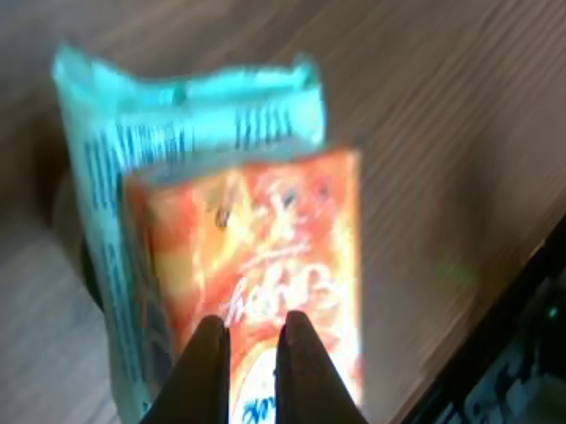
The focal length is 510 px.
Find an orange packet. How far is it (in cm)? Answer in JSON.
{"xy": [245, 227], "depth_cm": 12.0}
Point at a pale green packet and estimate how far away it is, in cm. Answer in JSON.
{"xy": [139, 123], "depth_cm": 12.7}
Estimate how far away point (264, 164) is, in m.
0.120
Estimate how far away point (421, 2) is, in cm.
30.9
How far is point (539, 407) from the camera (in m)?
0.404
